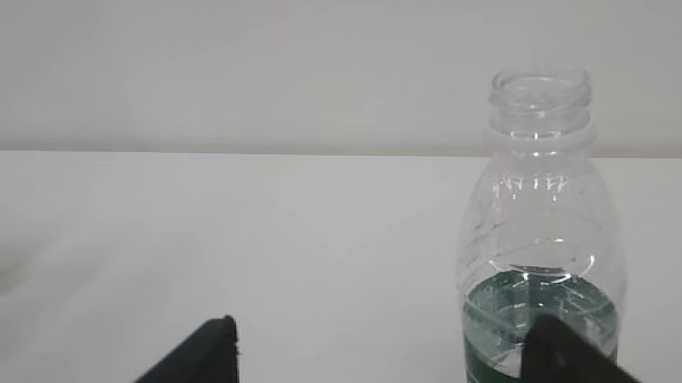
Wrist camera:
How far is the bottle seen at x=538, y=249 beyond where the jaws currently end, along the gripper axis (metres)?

0.063 meters

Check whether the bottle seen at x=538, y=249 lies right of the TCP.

yes

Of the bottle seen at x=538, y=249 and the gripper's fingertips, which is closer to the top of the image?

the bottle seen at x=538, y=249

